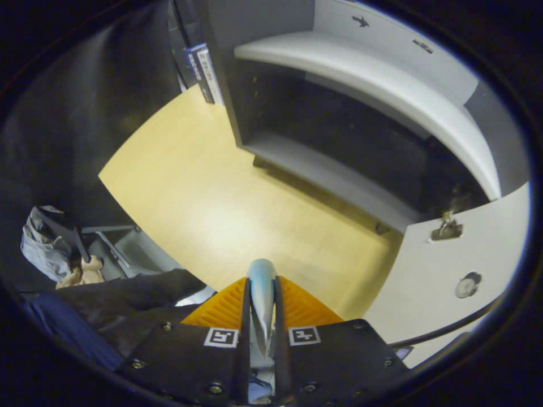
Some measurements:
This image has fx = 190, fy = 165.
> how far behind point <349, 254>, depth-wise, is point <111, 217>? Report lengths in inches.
21.5
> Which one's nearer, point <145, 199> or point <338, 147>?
point <338, 147>
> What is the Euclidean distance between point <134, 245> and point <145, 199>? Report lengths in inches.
50.3
